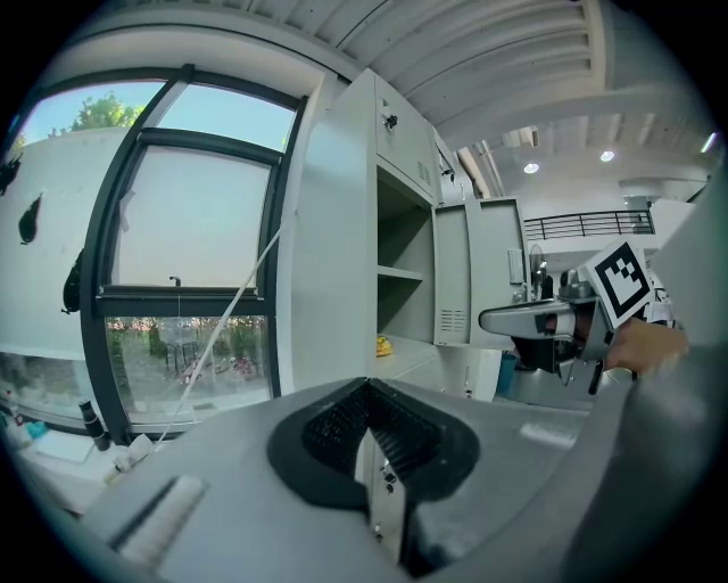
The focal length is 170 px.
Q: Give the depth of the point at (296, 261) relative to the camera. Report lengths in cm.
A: Roughly 55.8cm from the viewpoint.
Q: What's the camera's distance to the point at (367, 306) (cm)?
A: Depth: 28.8cm.
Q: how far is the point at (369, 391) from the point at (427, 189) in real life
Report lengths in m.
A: approx 0.541m
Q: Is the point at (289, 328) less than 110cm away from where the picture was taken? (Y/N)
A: Y
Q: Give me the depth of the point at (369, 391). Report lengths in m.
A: It's 0.099m away.
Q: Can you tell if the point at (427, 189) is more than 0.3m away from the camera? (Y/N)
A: Y
